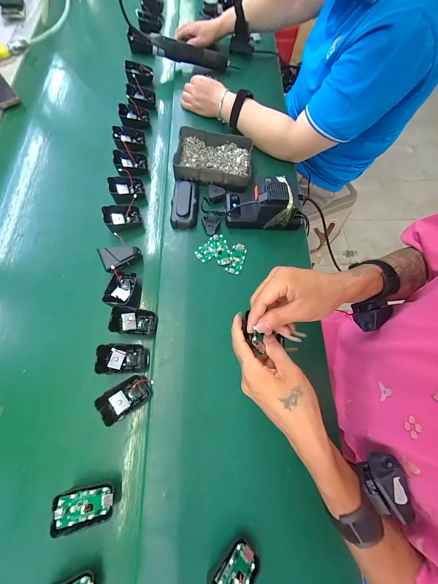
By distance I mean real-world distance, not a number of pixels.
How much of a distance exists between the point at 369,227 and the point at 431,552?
1503 mm

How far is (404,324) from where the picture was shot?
11.00 inches

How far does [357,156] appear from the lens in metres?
0.596

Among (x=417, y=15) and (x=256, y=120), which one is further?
(x=256, y=120)

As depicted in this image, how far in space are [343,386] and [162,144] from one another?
2.032 feet

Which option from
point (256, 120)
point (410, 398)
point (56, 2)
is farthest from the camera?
point (56, 2)

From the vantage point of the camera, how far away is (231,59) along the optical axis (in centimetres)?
64.0

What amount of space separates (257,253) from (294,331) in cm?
21.2

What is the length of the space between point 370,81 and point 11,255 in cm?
70.9

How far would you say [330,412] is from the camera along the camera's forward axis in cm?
46.7

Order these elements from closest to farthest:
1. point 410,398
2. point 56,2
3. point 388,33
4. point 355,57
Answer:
point 410,398 < point 388,33 < point 355,57 < point 56,2

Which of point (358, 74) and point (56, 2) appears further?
point (56, 2)

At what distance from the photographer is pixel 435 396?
0.724 ft

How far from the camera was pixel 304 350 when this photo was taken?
52.9 centimetres

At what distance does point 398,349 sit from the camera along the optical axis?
27.0cm

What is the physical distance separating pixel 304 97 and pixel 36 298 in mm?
720

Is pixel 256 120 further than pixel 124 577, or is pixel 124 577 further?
pixel 256 120

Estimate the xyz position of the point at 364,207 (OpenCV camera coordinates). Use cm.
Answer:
(96.0, -56.0, 154.7)

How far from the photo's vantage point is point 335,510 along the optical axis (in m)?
0.241

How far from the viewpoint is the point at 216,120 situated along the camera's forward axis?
0.575 metres

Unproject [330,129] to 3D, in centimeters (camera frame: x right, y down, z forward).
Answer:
(22.2, -32.5, 46.7)

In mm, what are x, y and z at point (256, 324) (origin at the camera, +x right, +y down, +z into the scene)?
(45, 39, 287)

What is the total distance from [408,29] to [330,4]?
0.238 metres
